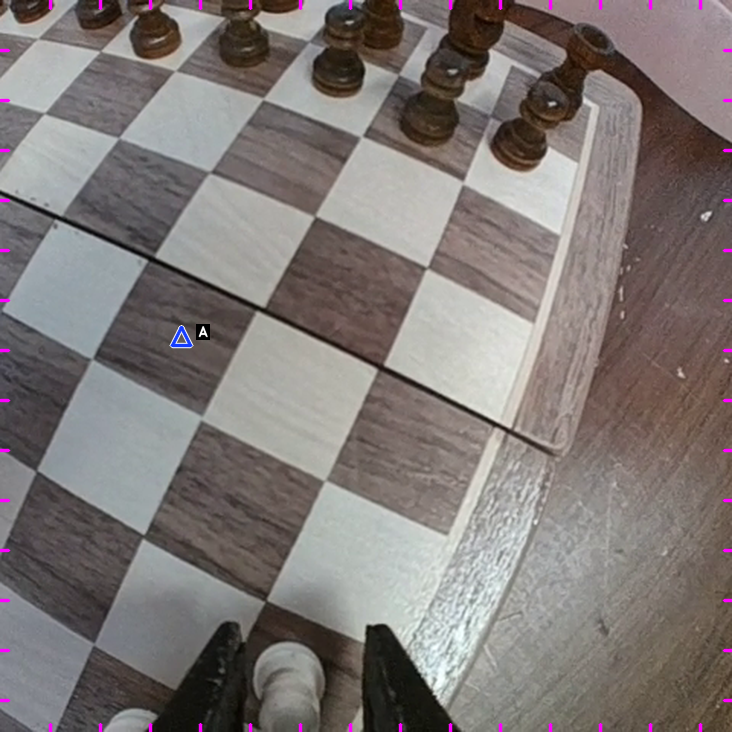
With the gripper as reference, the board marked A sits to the left.
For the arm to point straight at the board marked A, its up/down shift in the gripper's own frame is 48 millimeters up.
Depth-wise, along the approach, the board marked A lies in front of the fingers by 47 millimeters.
